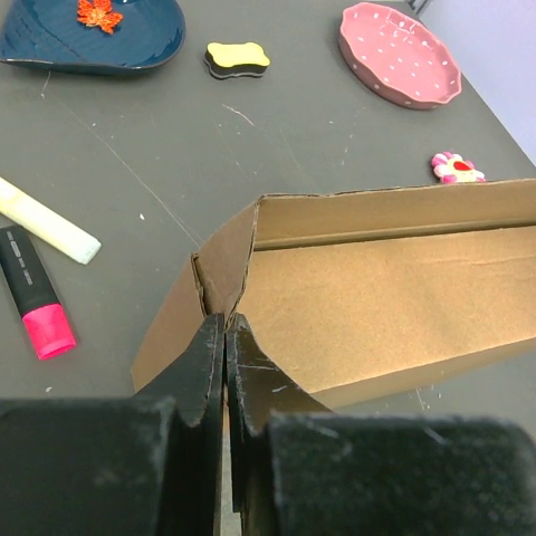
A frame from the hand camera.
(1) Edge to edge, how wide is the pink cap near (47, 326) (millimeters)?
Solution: Maybe 27 millimeters.
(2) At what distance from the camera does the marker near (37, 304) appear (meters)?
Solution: I'd estimate 0.303 meters.
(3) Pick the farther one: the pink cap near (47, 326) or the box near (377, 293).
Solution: the pink cap
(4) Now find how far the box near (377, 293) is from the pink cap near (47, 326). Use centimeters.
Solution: That's roughly 21.9 centimeters.
